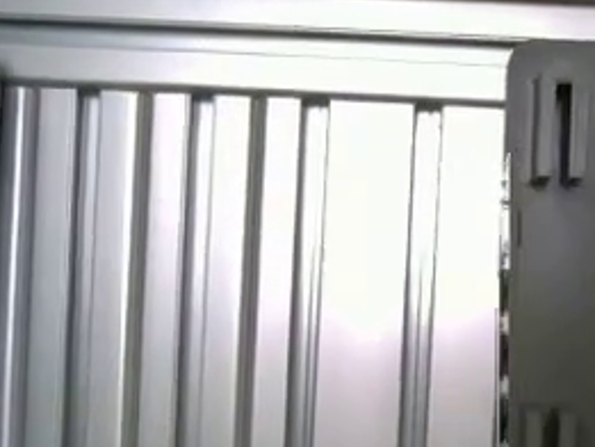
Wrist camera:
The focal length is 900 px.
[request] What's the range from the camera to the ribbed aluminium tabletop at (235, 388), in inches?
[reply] 12.5 in
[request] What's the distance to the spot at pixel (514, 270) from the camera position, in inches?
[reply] 11.7 in
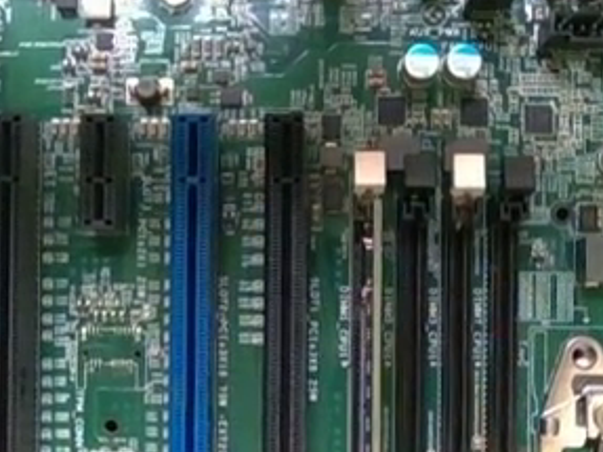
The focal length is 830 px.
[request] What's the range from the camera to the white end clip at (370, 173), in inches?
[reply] 6.7 in
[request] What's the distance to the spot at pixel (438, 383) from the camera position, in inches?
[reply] 7.3 in
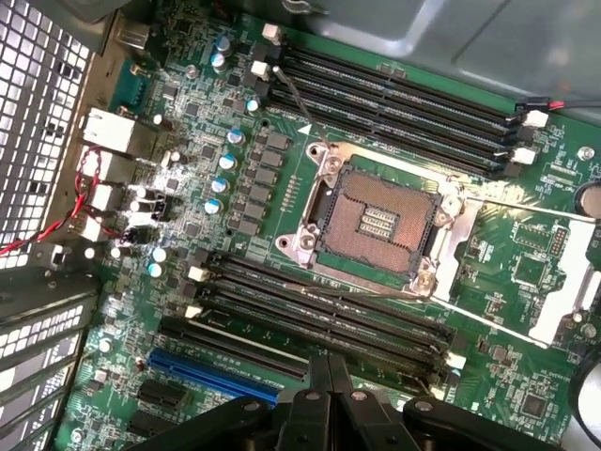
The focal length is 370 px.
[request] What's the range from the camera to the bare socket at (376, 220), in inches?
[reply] 8.4 in
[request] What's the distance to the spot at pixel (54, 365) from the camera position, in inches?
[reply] 8.0 in
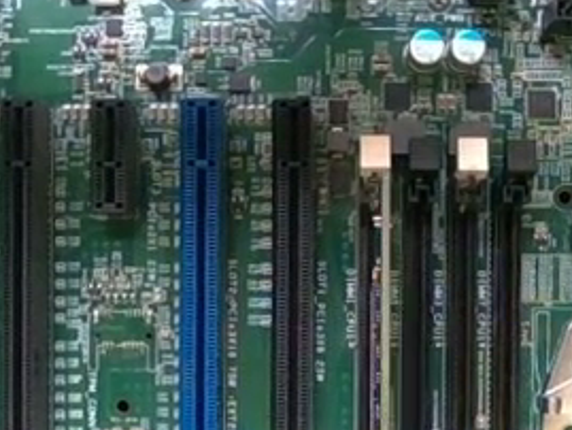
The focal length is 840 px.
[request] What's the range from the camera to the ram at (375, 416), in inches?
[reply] 7.4 in
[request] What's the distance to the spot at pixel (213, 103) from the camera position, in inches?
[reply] 7.5 in
